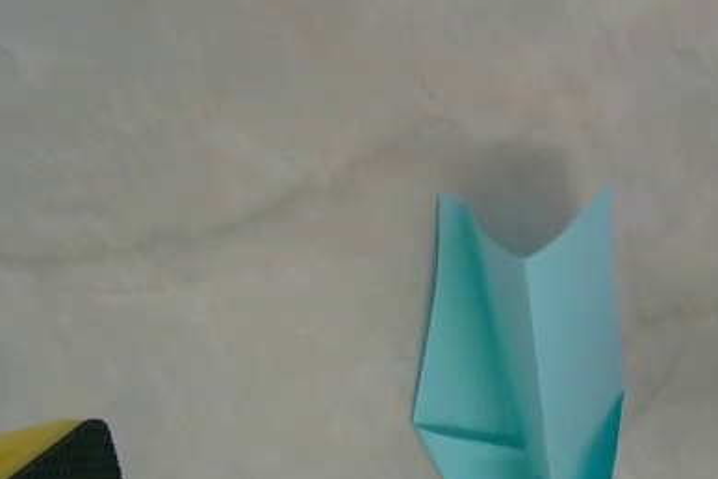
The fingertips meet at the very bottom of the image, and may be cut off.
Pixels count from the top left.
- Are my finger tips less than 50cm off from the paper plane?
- Yep
